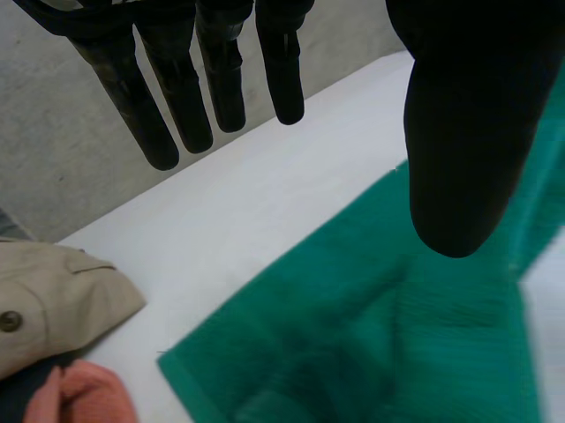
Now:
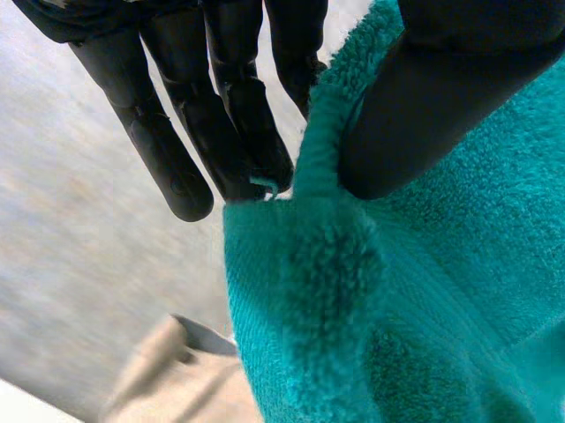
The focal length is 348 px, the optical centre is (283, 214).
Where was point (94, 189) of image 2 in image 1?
out of view
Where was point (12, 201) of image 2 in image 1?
out of view
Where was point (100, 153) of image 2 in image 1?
out of view
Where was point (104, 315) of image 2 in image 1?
out of view
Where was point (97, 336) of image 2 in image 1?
out of view
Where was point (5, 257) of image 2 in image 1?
out of view
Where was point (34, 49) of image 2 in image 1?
out of view
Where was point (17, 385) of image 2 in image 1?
out of view
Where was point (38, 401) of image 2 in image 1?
out of view
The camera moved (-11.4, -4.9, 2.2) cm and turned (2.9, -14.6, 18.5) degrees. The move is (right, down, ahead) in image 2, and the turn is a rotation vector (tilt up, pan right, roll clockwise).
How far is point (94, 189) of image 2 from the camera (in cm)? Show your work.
Match in image 1: out of view, so can't triangulate
Estimated depth ≈ 61.2 cm
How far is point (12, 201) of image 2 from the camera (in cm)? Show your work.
Match in image 1: out of view, so can't triangulate
Estimated depth ≈ 57.1 cm
